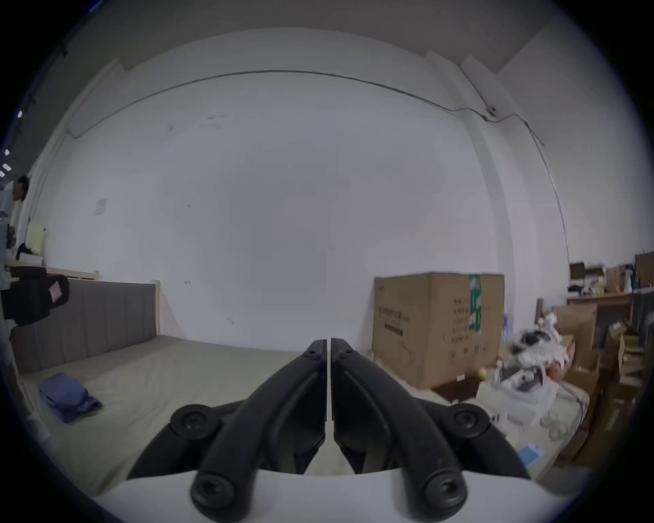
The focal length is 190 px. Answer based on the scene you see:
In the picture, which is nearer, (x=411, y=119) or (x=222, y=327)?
(x=222, y=327)

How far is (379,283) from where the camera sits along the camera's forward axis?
1.186 m

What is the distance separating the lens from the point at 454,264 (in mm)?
1404

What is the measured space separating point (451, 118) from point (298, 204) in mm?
2446

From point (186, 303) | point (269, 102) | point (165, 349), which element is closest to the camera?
point (165, 349)

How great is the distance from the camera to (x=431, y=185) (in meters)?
1.475

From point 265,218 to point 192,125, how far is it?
4.316 feet

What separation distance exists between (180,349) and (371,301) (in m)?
1.242

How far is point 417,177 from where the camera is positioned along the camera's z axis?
1459mm

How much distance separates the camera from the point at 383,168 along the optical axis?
141.6 cm

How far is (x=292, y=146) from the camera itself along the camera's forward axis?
4.352ft

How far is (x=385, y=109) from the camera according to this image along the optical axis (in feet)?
5.080

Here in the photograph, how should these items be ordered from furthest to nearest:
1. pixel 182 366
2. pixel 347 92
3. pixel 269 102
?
pixel 347 92
pixel 269 102
pixel 182 366

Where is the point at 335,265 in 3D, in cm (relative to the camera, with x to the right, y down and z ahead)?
(5.3, 2.4, 124.8)

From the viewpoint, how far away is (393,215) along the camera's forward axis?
1366 mm

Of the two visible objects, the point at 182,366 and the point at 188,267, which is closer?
the point at 182,366

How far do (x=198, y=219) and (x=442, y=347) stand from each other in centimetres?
159.3

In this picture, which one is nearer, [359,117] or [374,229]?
[374,229]

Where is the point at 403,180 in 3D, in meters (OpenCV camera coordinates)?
(0.637, -0.671, 1.430)

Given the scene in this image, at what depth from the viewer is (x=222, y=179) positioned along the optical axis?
1.210 meters

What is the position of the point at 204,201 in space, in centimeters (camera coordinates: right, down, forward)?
(-87.6, -43.6, 116.8)

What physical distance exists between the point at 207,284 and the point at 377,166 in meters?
1.531

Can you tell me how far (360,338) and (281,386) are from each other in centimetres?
125.6
